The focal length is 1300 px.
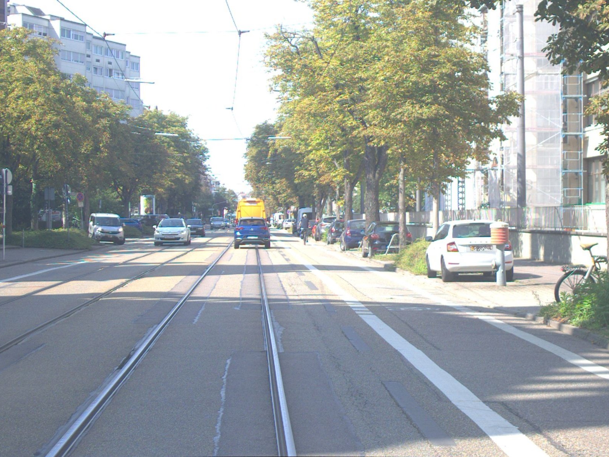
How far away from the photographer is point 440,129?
142 ft

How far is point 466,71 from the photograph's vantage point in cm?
3584

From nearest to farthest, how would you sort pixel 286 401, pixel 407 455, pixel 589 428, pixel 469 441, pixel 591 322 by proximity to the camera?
pixel 407 455 → pixel 469 441 → pixel 589 428 → pixel 286 401 → pixel 591 322

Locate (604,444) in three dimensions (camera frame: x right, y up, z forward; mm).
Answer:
(2010, -1438, 8785)

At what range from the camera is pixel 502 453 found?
27.8 feet

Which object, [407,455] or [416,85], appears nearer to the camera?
[407,455]

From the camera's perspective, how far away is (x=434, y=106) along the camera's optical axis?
120 ft

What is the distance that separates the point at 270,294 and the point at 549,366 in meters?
11.3

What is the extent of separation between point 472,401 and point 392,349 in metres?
4.08

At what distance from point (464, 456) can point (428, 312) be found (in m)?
12.4

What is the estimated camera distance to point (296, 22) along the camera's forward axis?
5397cm

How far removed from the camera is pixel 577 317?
60.3 ft

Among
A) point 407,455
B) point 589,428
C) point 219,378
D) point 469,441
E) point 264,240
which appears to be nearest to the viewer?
point 407,455

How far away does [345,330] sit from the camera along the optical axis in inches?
674

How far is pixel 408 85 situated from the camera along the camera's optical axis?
36.7 meters

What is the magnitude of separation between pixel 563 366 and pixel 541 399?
105 inches

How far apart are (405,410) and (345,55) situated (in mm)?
45313

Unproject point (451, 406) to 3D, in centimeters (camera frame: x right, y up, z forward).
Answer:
(119, -142, 1052)

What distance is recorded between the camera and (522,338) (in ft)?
54.1

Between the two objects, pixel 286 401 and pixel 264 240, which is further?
pixel 264 240

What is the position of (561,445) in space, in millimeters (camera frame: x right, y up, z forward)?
(1721, -1438, 8752)

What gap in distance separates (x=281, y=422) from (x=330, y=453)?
1.19 m

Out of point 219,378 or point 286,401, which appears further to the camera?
point 219,378
